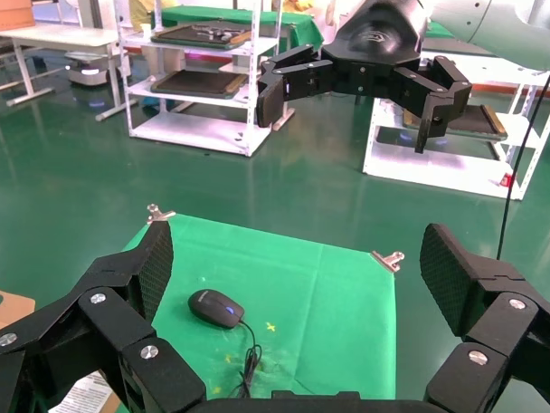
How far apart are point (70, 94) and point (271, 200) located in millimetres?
2340

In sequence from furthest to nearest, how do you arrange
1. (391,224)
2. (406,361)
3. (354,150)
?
(354,150), (391,224), (406,361)

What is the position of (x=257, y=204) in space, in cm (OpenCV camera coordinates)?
(-9.6, -1.2, 215.0)

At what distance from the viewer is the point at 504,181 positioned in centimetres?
241.6

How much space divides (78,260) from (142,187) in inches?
24.74

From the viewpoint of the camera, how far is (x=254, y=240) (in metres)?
0.894

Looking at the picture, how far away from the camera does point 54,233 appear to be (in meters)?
1.868

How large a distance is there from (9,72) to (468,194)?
4.228 m

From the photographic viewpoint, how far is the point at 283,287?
2.553ft

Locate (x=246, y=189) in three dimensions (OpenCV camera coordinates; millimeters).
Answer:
(-164, -96, 2262)

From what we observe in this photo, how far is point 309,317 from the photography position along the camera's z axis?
0.718 metres

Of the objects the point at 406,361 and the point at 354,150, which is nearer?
the point at 406,361

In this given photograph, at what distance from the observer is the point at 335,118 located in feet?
10.628

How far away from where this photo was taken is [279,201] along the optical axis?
2.181 m

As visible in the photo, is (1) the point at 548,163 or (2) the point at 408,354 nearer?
(2) the point at 408,354

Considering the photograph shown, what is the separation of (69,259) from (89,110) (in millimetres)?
1809

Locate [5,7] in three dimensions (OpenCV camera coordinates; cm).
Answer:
(-189.8, -140.1, 276.2)

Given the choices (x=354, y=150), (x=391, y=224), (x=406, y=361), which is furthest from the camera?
(x=354, y=150)

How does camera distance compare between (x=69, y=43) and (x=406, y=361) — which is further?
(x=69, y=43)

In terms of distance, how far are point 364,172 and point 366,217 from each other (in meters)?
0.494

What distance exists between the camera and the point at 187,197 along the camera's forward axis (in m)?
2.174

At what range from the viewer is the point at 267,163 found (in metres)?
2.535

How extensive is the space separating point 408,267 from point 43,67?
4.053m
